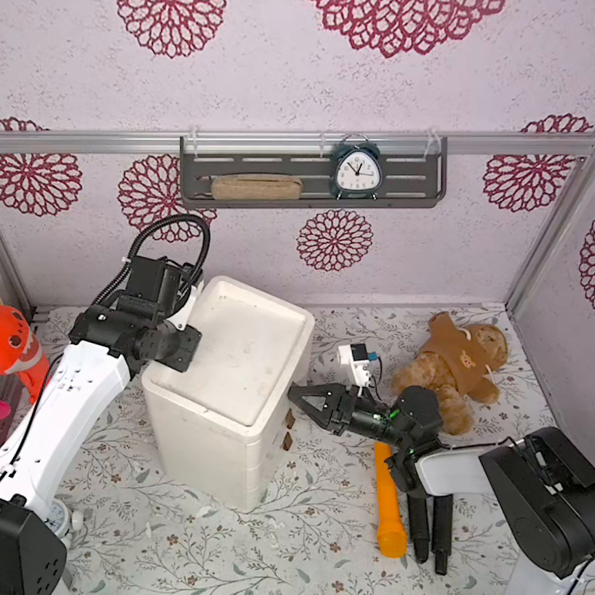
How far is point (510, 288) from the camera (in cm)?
124.8
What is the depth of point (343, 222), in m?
1.117
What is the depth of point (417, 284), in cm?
125.7
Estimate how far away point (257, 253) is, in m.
1.177
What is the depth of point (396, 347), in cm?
116.9
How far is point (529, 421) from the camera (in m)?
1.043
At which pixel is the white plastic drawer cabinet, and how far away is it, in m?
(222, 425), 0.737 m
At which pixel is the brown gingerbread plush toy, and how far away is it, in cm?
(455, 363), 102.4 cm
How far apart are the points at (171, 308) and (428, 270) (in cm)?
79.6
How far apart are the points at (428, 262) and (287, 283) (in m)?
0.332
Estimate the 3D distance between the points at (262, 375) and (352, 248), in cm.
50.5
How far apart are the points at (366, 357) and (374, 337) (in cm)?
37.3
